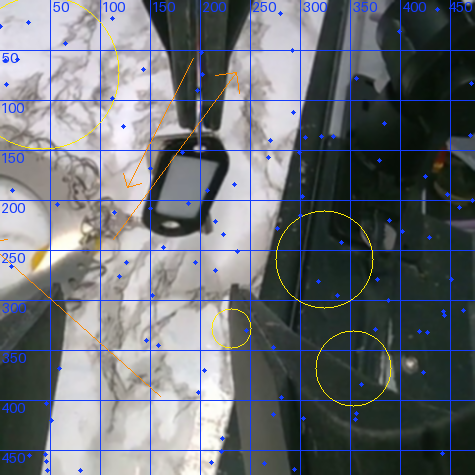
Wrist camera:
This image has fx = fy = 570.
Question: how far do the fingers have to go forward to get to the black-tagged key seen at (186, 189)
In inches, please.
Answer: 1.7

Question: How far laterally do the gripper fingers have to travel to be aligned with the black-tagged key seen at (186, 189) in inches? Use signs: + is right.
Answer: +0.5

